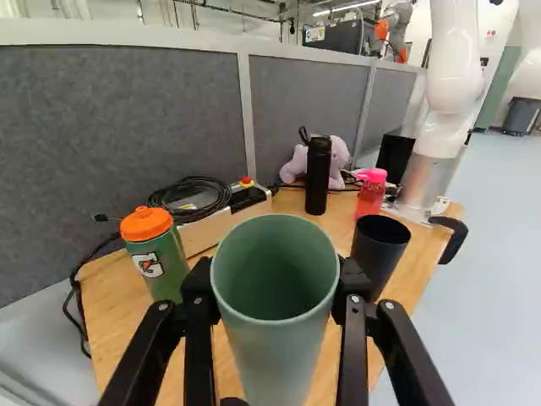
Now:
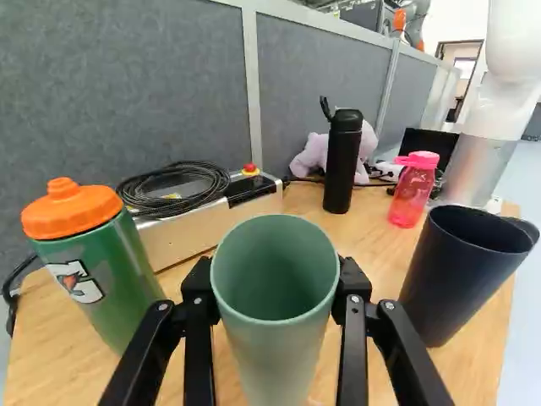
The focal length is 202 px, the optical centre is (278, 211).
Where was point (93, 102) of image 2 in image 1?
[127, 137]
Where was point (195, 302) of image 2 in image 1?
on the gripper
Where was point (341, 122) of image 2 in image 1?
[315, 147]
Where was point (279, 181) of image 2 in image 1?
[268, 191]
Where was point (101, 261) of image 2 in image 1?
[164, 253]
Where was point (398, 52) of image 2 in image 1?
[375, 68]
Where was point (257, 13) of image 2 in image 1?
[249, 56]
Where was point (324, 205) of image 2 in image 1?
[305, 208]
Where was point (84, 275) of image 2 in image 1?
[155, 260]
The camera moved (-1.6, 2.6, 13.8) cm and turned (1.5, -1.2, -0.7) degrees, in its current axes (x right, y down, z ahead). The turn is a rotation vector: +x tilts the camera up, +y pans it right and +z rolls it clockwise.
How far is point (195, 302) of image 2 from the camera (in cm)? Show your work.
Same point in image 1: it moves with the camera, so can't triangulate
Estimated depth ~ 11.9 cm
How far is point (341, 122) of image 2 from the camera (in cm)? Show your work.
Same point in image 1: (315, 147)
Lens distortion: small
Without the rotation = (315, 147) rotated by (-1.5, 1.2, 0.7) degrees = (320, 153)
Disparity in y = 153 - 122 = 31 px
Pixels from centre = 153 - 211 = -58 px
Depth = (focal length * move down - pixels from centre * move ahead) / disparity = (202 * 2.6 - (-58) * 13.8) / 31 = (525.2 - (-800.4)) / 31 = 1325.6 / 31 = 42.8 cm
